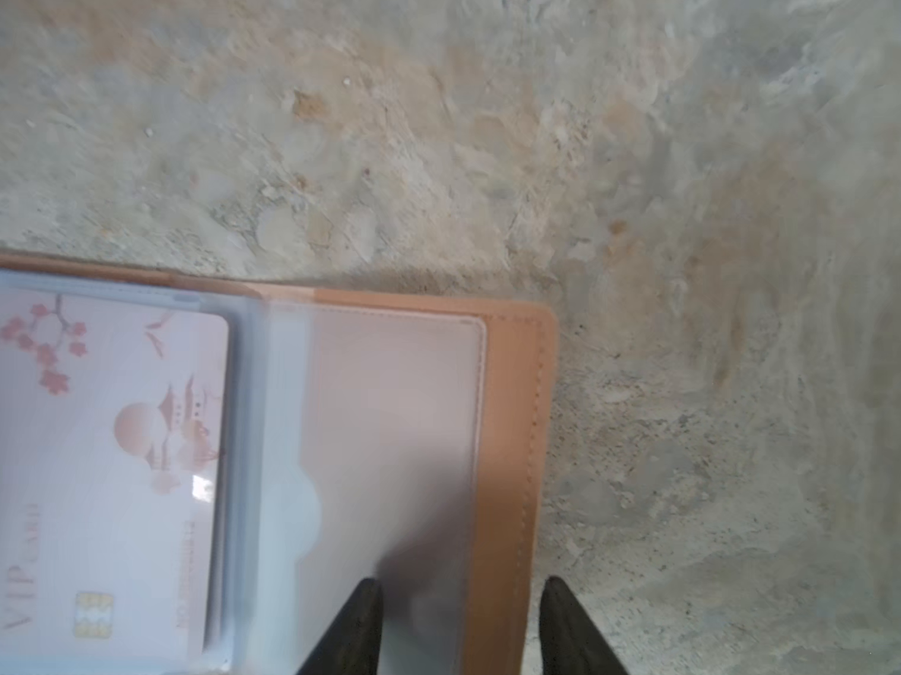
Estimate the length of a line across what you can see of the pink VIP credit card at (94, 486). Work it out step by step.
Physical size ≈ 8.5 cm
Opposite edges: (81, 657), (109, 300)
Size in pixels = √((109 − 81)² + (657 − 300)²) = 358 px
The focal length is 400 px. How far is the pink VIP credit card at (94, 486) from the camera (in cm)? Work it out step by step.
Depth = focal length × physical size / size in pixels = 400 × 8.5 / 358 = 9.5 cm
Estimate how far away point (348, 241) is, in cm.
11.2
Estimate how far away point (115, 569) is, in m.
0.100
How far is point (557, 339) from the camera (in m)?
0.119
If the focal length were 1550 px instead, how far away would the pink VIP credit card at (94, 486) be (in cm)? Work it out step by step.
Depth = focal length × physical size / size in pixels = 1550 × 8.5 / 358 = 36.8 cm
